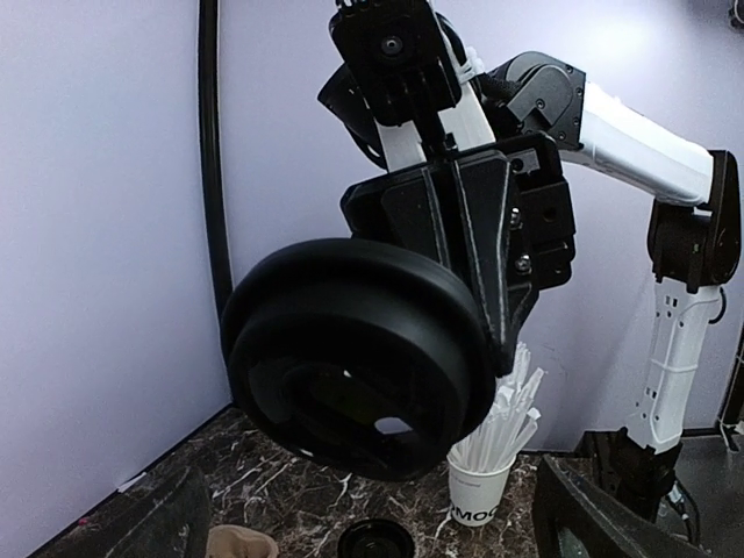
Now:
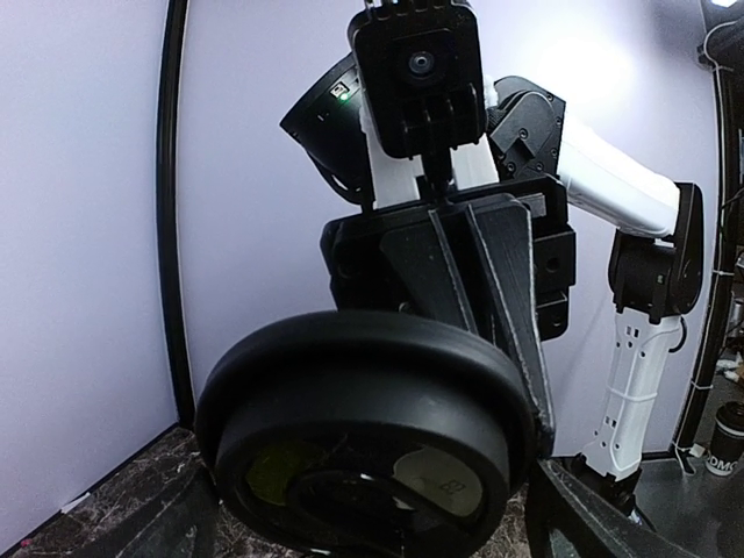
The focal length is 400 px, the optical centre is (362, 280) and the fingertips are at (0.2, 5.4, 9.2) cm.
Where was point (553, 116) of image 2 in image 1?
[573, 87]
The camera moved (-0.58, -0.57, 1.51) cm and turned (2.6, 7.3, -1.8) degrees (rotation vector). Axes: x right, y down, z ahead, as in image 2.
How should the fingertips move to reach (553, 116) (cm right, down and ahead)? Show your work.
Match in image 1: (573, 87)
Lens distortion: too large to triangulate
Estimated depth ≈ 21.2 cm
Right of the camera ≈ 11.8 cm
Down from the camera ≈ -10.1 cm
Offset = (right, down, depth) - fingertips = (11.8, -10.1, 21.2) - (0.2, 5.4, 9.2) = (11.6, -15.5, 12.0) cm
Between the fingers? no
